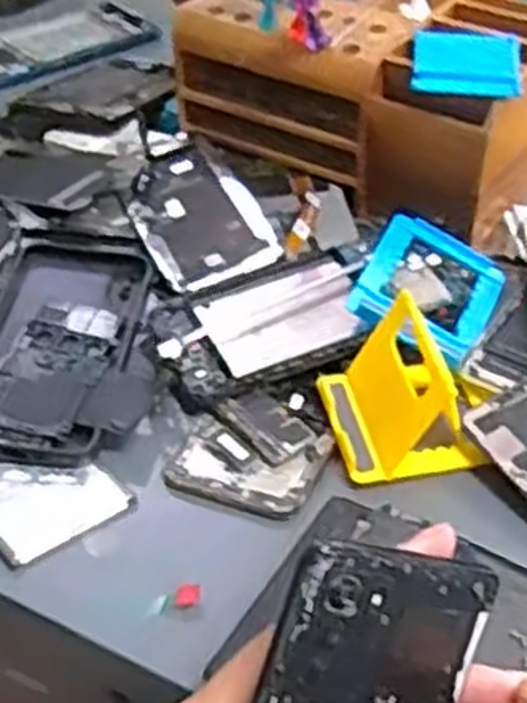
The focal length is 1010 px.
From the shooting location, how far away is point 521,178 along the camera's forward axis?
0.634m

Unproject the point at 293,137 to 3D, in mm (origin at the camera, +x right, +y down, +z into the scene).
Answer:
(19, -128, 636)

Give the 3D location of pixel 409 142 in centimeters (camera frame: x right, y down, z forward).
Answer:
(8.3, -11.7, 58.6)

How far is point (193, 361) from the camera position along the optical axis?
521 millimetres

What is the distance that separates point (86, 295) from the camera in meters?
0.559

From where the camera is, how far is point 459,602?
28.4 centimetres

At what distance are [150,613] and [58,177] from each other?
12.21 inches

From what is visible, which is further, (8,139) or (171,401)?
(8,139)

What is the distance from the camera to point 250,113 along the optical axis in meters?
0.644

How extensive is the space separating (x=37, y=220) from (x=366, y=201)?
0.193 meters

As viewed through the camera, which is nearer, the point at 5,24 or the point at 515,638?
the point at 515,638

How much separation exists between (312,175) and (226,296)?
12.1 cm

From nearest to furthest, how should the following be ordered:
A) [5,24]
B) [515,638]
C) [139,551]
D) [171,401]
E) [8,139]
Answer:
[515,638]
[139,551]
[171,401]
[8,139]
[5,24]

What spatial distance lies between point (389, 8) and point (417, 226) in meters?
0.156

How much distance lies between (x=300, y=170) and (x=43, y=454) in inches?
10.04

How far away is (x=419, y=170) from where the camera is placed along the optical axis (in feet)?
1.935

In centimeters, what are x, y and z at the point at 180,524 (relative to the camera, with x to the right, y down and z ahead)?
(-3.7, 7.8, 45.6)

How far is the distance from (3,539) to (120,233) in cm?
22.3

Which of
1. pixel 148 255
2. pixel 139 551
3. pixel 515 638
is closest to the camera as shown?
pixel 515 638

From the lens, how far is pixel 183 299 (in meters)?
0.555

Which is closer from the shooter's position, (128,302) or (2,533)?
(2,533)

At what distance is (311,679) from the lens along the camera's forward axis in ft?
0.855

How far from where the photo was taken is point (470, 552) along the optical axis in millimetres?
419
